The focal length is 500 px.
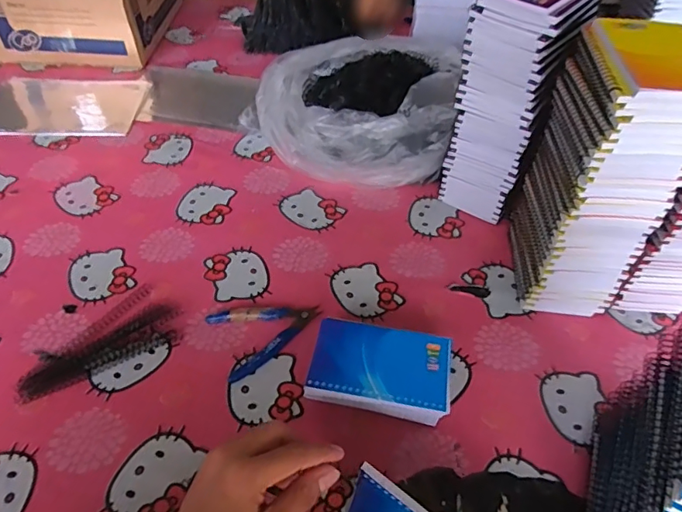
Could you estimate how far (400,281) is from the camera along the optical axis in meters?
0.62

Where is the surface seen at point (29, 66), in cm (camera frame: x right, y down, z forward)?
(-61.3, -37.3, 99.4)

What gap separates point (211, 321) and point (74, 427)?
0.16m

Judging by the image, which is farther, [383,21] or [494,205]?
[383,21]

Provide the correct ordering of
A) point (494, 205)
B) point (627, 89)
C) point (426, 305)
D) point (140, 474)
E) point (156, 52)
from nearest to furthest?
point (627, 89)
point (140, 474)
point (426, 305)
point (494, 205)
point (156, 52)

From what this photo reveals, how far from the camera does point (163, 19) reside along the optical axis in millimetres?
1070

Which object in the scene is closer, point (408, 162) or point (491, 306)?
point (491, 306)

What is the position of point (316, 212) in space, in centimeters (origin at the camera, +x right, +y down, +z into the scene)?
(-3.4, -6.0, 70.1)

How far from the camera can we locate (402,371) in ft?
1.58

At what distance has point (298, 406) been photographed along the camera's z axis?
502 millimetres

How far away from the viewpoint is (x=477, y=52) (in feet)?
1.84

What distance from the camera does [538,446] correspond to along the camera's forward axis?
19.00 inches

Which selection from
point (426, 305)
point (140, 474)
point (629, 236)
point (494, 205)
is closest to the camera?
point (140, 474)

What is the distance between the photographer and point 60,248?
25.31 inches

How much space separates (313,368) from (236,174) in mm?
380

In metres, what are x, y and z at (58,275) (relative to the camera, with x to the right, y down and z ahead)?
(-0.341, 0.024, 0.610)

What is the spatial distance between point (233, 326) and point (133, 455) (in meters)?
0.16

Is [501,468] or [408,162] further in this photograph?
[408,162]

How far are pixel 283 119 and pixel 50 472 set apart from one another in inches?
20.89

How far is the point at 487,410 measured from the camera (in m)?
0.51

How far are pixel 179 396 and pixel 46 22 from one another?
0.82 meters

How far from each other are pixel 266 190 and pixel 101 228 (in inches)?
8.98

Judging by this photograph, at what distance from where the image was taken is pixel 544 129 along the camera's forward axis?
576mm
